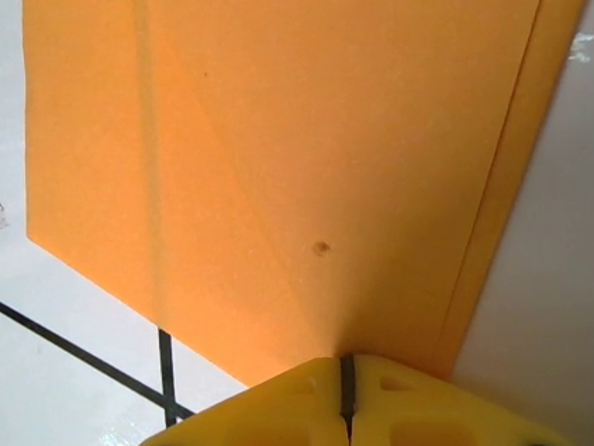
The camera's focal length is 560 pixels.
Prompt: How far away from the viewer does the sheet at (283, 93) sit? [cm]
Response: 8.6 cm

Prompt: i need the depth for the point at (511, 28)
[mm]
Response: 63 mm

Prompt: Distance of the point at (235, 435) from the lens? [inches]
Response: 2.8 in

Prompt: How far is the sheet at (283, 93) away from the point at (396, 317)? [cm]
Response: 3.9 cm

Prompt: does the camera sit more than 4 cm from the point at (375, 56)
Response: yep

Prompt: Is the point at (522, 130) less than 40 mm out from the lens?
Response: nope

